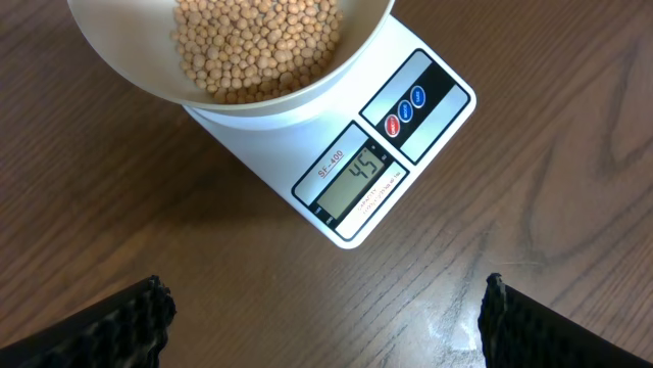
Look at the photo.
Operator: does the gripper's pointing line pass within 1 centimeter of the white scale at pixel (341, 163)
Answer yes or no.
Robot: No.
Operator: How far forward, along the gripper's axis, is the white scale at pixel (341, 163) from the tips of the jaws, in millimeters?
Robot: For the fingertips to be even with the white scale at pixel (341, 163), the arm must advance 149 millimeters.
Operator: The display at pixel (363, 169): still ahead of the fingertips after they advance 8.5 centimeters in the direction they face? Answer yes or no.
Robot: Yes.
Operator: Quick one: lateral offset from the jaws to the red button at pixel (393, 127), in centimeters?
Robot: The side-to-side move that centers the gripper on the red button at pixel (393, 127) is 4.6 centimeters right.
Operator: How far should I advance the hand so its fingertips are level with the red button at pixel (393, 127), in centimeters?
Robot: The approach-axis offset between the TCP and the red button at pixel (393, 127) is 16.5 centimeters.
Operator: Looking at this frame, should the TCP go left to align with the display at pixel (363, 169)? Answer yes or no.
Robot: No.
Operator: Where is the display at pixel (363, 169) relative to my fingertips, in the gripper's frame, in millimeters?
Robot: Measured from the fingertips in gripper coordinates, the display at pixel (363, 169) lies 25 millimeters right, 23 millimeters down and 148 millimeters forward.
